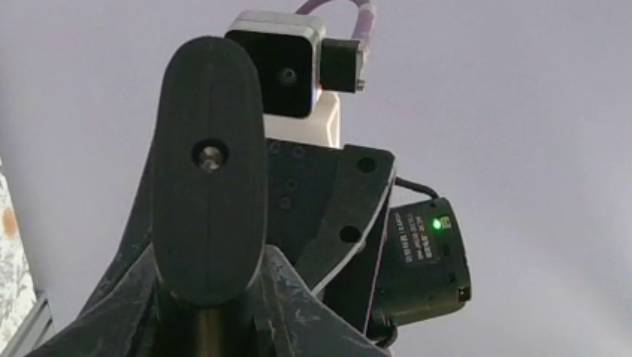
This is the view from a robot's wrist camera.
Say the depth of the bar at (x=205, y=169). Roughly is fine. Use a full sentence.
The bar at (x=205, y=169) sits 86 mm from the camera.

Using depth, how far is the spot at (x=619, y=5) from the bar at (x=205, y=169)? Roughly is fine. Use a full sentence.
Measured in 3D, the distance from the spot at (x=619, y=5) to the bar at (x=205, y=169) is 850 mm.

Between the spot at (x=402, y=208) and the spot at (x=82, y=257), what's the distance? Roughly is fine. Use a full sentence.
The distance separating the spot at (x=402, y=208) and the spot at (x=82, y=257) is roughly 634 mm.

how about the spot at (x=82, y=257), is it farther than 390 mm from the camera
yes

